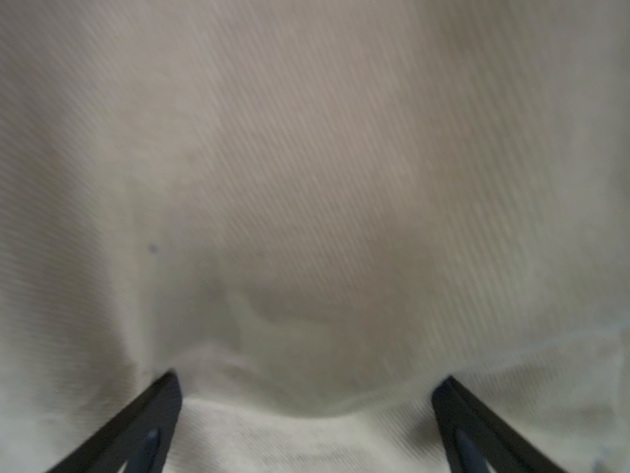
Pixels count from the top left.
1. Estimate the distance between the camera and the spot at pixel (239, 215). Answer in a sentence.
Looking through the camera, the spot at pixel (239, 215) is about 81 mm away.
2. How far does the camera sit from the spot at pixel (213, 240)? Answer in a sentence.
From the lens, the spot at pixel (213, 240) is about 85 mm away.
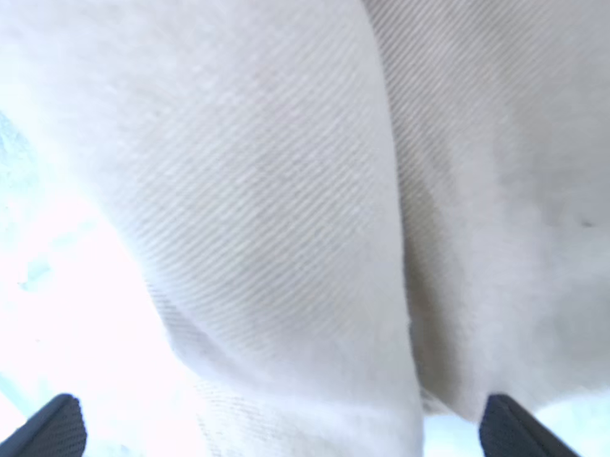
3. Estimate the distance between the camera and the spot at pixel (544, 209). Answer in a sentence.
Looking through the camera, the spot at pixel (544, 209) is about 114 mm away.
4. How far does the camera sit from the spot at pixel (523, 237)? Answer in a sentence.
From the lens, the spot at pixel (523, 237) is about 119 mm away.
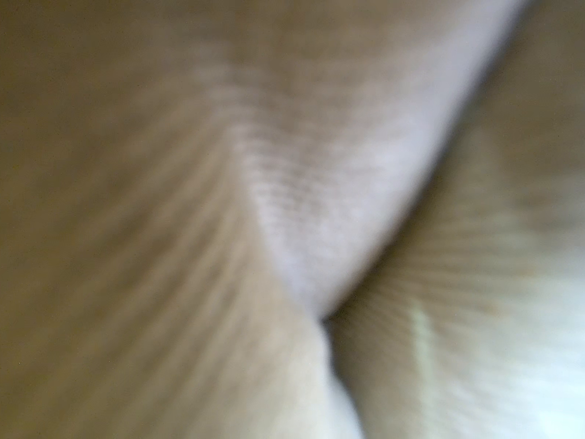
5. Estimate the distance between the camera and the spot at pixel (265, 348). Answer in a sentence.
Looking through the camera, the spot at pixel (265, 348) is about 68 mm away.
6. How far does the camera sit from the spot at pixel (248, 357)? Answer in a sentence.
From the lens, the spot at pixel (248, 357) is about 62 mm away.
